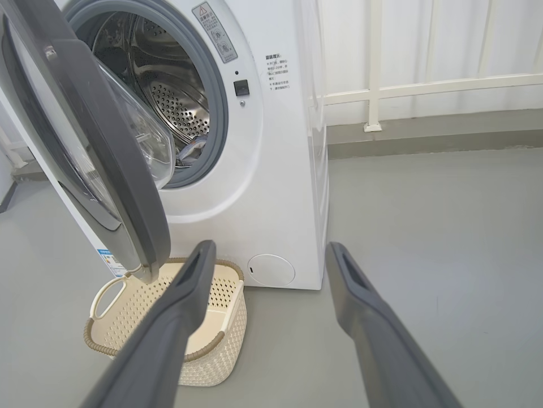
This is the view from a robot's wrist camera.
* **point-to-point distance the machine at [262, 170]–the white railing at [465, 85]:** 1.031m.
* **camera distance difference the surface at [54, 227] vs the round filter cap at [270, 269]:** 0.516m.
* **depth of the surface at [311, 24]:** 0.468m.
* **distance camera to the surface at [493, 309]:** 0.533m.
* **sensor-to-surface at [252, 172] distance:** 0.481m.
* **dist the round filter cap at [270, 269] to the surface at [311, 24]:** 0.473m.
